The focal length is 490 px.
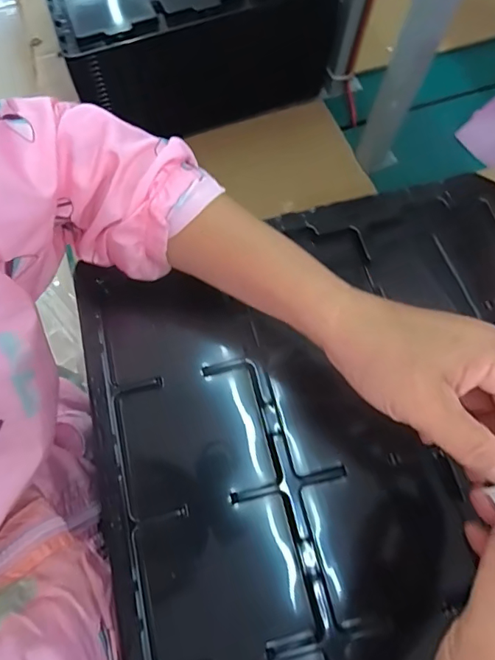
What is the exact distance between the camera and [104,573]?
13.26 inches

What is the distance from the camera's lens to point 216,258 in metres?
0.27

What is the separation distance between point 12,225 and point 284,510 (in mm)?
237

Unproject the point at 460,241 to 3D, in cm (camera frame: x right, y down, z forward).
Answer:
(16.5, -7.5, 39.4)

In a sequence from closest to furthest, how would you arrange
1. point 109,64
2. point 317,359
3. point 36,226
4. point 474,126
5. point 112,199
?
1. point 36,226
2. point 112,199
3. point 317,359
4. point 109,64
5. point 474,126

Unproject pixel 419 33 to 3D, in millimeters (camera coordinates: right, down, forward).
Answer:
(172, -302, 466)

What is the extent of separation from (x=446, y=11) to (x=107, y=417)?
47.8 centimetres

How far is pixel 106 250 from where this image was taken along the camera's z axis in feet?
0.95

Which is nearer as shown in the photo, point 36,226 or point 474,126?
point 36,226

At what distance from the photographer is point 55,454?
1.176 ft

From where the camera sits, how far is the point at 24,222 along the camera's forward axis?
229 mm

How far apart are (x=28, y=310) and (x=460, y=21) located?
2.658 feet

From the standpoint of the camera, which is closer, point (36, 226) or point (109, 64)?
point (36, 226)

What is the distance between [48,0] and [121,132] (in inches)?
15.34

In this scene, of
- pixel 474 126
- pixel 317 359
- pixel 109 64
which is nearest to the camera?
pixel 317 359

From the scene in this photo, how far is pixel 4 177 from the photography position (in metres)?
0.21

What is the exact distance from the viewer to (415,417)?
244 mm

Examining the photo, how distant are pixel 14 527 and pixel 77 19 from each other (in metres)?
0.52

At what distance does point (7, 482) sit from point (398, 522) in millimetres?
293

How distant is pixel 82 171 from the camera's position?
0.840ft

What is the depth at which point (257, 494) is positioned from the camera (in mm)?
331

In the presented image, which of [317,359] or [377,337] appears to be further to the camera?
[317,359]

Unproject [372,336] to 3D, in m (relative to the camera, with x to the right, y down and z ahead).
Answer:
(0.058, 0.000, 0.243)
